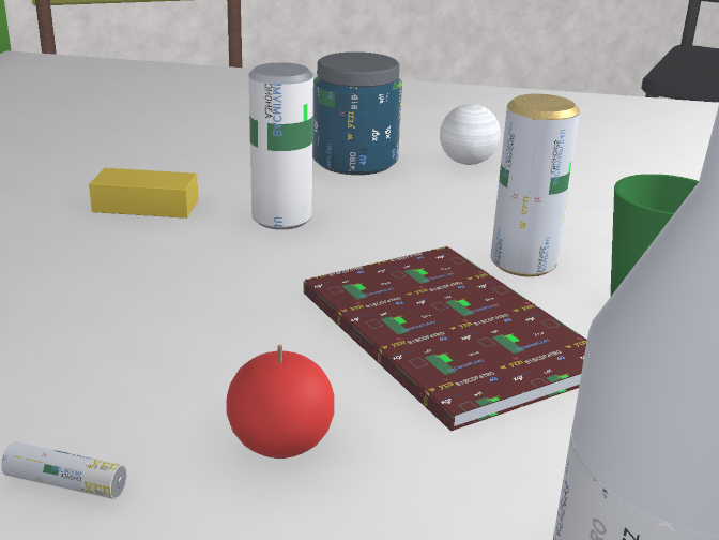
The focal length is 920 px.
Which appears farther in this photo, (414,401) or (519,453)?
(414,401)

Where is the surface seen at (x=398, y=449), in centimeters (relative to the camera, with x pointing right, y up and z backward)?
(2.2, -10.3, -52.7)

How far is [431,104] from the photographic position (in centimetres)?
113.3

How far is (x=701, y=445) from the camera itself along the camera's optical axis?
0.814 ft

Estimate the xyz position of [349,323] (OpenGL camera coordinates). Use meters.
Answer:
(-0.007, -0.036, -0.632)

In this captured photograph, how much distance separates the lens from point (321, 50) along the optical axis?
9.425ft

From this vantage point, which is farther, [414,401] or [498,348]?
[498,348]

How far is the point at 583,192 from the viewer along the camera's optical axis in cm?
88.9

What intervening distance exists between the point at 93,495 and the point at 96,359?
13.5 cm

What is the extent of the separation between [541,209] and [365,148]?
9.79 inches

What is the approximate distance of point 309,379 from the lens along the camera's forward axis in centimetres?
49.6

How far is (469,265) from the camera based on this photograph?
0.715m

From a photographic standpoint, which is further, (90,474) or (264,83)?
(264,83)

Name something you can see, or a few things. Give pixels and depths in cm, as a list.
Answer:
- book (453,334): 62.0 cm
- ball (470,134): 90.8 cm
- can (281,145): 75.1 cm

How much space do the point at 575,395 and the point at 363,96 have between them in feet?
1.310

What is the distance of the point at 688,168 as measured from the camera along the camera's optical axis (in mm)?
956

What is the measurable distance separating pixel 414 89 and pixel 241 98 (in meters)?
0.226

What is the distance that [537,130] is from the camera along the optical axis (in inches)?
26.30
